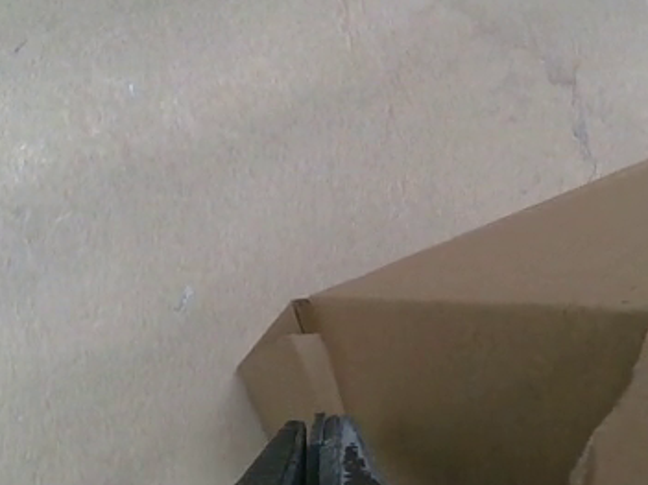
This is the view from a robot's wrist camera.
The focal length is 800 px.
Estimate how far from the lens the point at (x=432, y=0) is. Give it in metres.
0.267 metres
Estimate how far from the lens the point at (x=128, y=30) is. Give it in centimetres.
22.3 centimetres
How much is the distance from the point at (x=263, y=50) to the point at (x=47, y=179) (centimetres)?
7.4 centimetres
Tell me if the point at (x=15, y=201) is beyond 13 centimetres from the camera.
yes
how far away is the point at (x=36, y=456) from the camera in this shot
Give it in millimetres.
183 millimetres
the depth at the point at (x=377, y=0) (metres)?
0.258 metres
